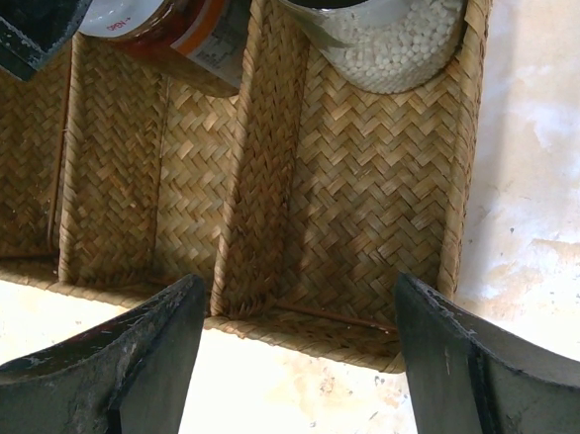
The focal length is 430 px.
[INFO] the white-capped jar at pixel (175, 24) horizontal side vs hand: left
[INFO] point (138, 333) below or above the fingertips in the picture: below
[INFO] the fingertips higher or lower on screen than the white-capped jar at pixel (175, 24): lower
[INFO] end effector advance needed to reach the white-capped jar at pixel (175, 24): 81 millimeters
